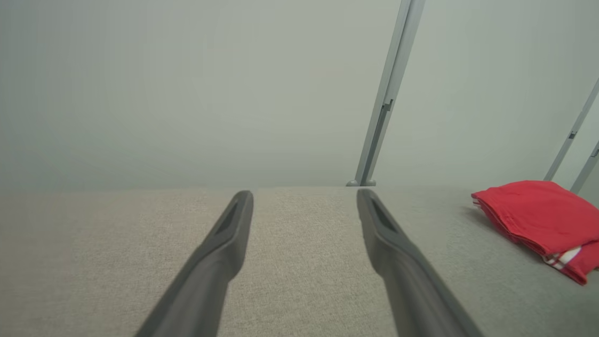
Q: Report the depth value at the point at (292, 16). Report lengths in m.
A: 0.610
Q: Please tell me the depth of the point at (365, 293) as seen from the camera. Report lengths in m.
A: 0.239
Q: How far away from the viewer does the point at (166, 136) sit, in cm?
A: 63.8
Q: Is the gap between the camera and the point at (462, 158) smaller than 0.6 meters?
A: Nope
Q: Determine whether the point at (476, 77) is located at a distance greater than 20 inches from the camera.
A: Yep
